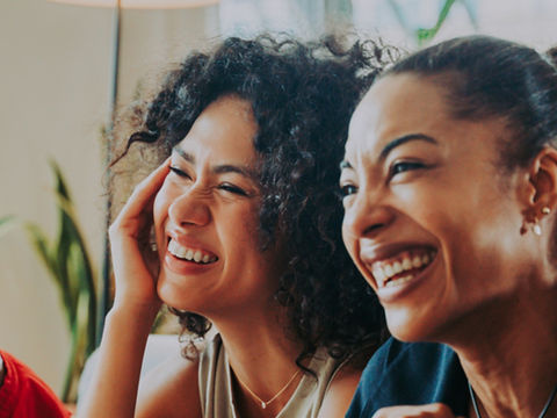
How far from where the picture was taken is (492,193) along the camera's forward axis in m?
1.00

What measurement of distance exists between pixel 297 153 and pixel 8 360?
601mm

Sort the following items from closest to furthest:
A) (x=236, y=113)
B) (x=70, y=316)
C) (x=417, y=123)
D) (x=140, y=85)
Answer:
1. (x=417, y=123)
2. (x=236, y=113)
3. (x=140, y=85)
4. (x=70, y=316)

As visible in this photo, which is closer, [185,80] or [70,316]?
[185,80]

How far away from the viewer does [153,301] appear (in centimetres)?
149

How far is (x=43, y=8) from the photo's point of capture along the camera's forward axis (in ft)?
11.8

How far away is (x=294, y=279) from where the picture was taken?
1.39m

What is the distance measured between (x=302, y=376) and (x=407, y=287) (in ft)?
1.65

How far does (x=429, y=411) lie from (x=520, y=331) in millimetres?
103

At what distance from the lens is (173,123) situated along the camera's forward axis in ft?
4.94

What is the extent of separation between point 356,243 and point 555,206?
6.5 inches

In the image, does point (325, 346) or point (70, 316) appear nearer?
point (325, 346)

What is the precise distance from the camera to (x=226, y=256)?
4.47 feet

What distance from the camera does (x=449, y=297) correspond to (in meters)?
1.00

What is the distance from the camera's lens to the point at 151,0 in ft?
9.57

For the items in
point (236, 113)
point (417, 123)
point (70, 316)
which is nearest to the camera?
point (417, 123)

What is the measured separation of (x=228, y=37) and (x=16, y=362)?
58 cm

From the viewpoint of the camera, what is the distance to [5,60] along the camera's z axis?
3489mm

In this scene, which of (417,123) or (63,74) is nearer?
(417,123)

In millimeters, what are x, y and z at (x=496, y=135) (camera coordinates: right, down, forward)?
(174, -59, 1012)

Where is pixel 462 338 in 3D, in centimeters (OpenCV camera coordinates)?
(15, 11, 106)

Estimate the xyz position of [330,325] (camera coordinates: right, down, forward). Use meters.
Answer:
(0.06, 0.13, 1.44)

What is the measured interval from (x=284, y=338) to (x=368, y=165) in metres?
0.48
